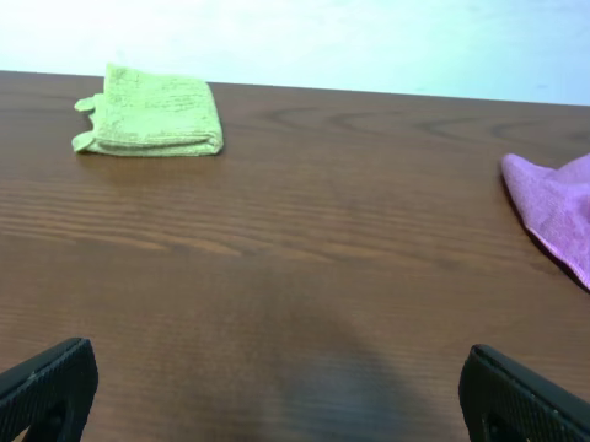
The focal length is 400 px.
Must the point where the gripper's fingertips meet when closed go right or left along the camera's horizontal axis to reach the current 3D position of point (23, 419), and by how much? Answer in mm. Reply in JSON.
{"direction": "left", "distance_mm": 43}

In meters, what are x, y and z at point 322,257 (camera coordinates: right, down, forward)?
(0.022, 0.030, 0.329)

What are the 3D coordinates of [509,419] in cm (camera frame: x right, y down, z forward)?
(4.2, 3.9, 7.9)

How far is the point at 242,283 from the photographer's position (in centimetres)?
30.2

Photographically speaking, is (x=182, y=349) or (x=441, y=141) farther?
(x=441, y=141)

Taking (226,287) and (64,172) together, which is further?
(64,172)

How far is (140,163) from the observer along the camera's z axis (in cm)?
41.1

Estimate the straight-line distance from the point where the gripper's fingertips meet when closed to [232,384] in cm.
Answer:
16.3

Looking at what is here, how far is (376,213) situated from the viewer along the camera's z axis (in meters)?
0.379

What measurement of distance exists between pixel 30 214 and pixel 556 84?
723 mm

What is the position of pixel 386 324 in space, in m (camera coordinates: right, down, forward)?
(0.064, 0.073, 0.283)

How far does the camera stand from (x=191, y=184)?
0.391m

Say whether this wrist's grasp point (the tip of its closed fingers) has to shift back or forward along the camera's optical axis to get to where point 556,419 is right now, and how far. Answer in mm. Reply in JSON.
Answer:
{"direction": "back", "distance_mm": 29}

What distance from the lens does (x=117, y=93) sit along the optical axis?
17.13 inches

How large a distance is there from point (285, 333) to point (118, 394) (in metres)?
0.110

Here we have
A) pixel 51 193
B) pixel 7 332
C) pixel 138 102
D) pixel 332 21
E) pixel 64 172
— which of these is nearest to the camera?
pixel 7 332

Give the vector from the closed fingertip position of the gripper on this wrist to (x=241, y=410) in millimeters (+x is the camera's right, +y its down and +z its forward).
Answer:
(-26, 76, 134)

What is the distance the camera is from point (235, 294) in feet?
0.962

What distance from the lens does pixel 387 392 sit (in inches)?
9.66

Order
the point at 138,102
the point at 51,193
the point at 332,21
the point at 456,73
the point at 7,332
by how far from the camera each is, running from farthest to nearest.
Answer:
the point at 456,73 > the point at 332,21 > the point at 138,102 > the point at 51,193 > the point at 7,332

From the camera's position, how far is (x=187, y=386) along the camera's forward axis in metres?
0.237

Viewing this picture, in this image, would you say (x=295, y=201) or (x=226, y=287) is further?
(x=295, y=201)

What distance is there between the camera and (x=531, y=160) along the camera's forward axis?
47.4 centimetres

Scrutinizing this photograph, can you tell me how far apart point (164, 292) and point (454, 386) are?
0.205 meters

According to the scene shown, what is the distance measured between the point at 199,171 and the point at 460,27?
43.2 cm

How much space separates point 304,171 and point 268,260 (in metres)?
0.136

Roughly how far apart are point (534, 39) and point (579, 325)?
1.523 feet
